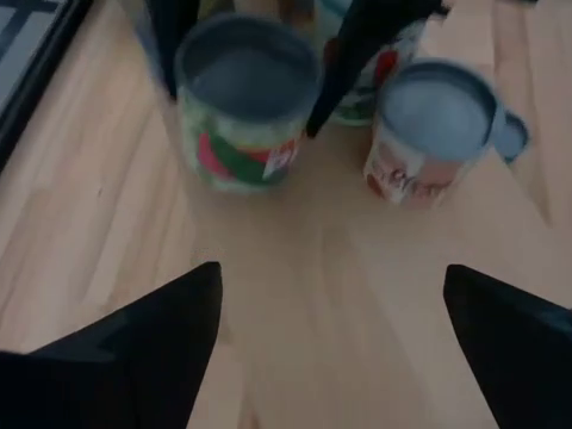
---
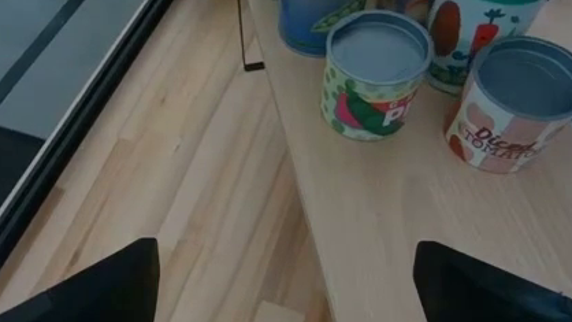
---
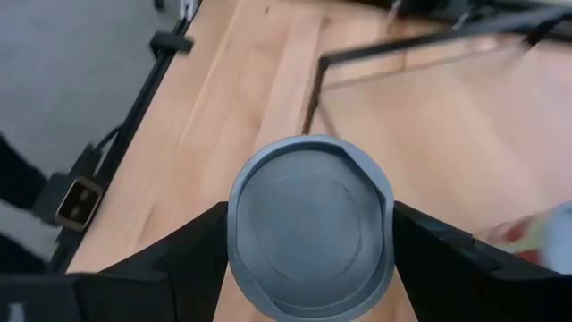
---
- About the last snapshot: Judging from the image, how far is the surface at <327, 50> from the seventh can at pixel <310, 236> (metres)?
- approx 0.383 metres
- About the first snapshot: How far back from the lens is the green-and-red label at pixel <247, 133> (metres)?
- Somewhere near 0.155 metres.
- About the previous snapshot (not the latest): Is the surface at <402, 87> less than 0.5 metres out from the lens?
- Yes
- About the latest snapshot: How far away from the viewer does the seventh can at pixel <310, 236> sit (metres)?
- The seventh can at pixel <310, 236> sits about 0.113 metres away.
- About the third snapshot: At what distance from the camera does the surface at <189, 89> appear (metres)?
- Close to 0.393 metres.
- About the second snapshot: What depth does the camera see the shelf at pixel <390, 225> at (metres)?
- Roughly 0.277 metres from the viewpoint.
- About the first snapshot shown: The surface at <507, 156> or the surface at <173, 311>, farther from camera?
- Farther: the surface at <507, 156>
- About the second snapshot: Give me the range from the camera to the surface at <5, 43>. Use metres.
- The camera is 1.894 metres from the surface at <5, 43>.
